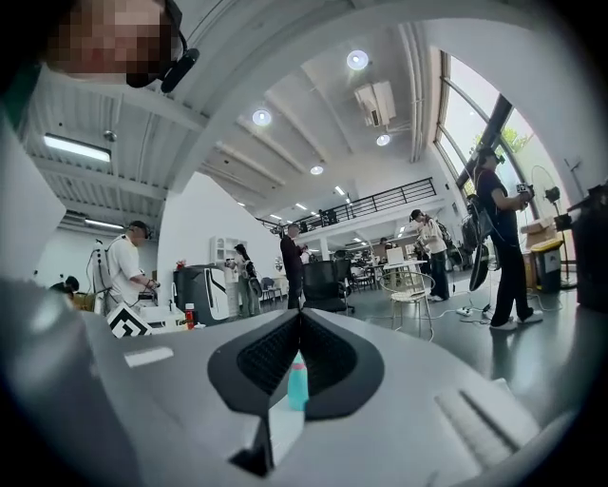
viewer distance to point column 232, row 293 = 110.2 in.
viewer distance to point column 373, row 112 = 111.4 in.
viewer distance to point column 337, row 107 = 144.0 in.
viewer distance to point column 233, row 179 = 240.6 in.
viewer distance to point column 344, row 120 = 162.4 in.
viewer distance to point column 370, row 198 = 212.4 in.
